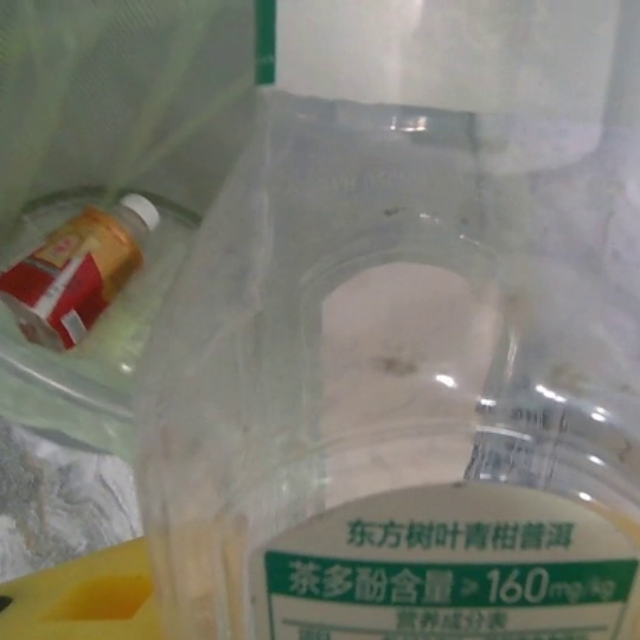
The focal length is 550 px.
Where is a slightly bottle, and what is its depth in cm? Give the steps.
Location: (57, 291)
Edges: (57, 230), (112, 298)
Apparent size = √((112 - 57)² + (298 - 230)²) = 87 px
Actual size ≈ 5.8 cm
Depth = focal length · actual size / apparent size = 550 · 5.8 / 87 = 36.7 cm
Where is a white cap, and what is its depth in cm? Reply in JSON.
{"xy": [132, 201], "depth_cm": 42.8}
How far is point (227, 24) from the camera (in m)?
0.312
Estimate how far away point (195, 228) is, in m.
0.480
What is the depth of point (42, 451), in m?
0.377
